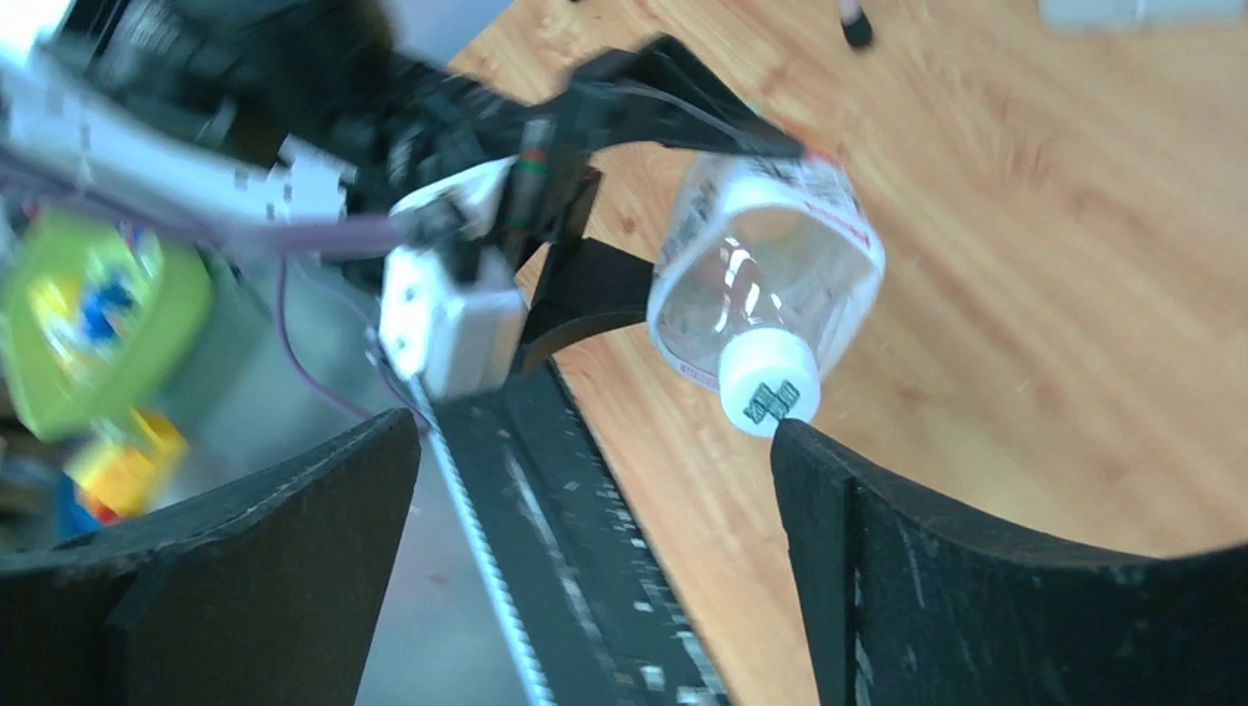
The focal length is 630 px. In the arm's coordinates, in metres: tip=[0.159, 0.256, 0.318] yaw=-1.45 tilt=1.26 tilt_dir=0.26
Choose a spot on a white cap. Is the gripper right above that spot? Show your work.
White cap: pixel (768, 371)
Spot straight below the gripper: (805, 521)
Error right in the picture ≈ 0.034 m (measured in the arm's xy plane; from this camera angle, the point appears left of the landing spot)
Error up in the picture ≈ 0.023 m
Picture right, in the arm's axes = (cos(yaw), sin(yaw)) = (cos(-1.45), sin(-1.45)) = (0.121, -0.993)
Picture up, in the arm's axes = (-sin(yaw), cos(yaw)) = (0.993, 0.121)
Move = error right × picture right + error up × picture up = 0.034 × (0.121, -0.993) + 0.023 × (0.993, 0.121) = (0.027, -0.031) m
Goal = tip + move = (0.159, 0.256) + (0.027, -0.031) = (0.186, 0.225) m
Distance to move = √(0.027² + (-0.031)²) = 0.041 m
Lined up (within 0.02 m)? 0.041 ≥ 0.02, so no
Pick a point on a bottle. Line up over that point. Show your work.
Bottle: pixel (768, 264)
Spot straight below the gripper: (805, 521)
Error right in the picture ≈ 0.033 m (measured in the arm's xy plane; from this camera angle, the point appears left of the landing spot)
Error up in the picture ≈ 0.069 m
Picture right, in the arm's axes = (cos(yaw), sin(yaw)) = (cos(-1.45), sin(-1.45)) = (0.121, -0.993)
Picture up, in the arm's axes = (-sin(yaw), cos(yaw)) = (0.993, 0.121)
Move = error right × picture right + error up × picture up = 0.033 × (0.121, -0.993) + 0.069 × (0.993, 0.121) = (0.073, -0.024) m
Goal = tip + move = (0.159, 0.256) + (0.073, -0.024) = (0.232, 0.232) m
Distance to move = √(0.073² + (-0.024)²) = 0.077 m
Already lined up (within 0.02 m)? 0.077 ≥ 0.02, so no
